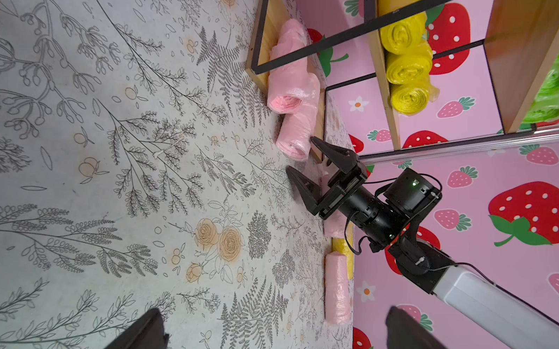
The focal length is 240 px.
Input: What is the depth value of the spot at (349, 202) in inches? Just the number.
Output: 14.4
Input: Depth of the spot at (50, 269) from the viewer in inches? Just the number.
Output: 5.6
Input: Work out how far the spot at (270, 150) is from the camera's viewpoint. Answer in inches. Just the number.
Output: 14.7
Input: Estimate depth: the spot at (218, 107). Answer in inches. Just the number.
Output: 11.2
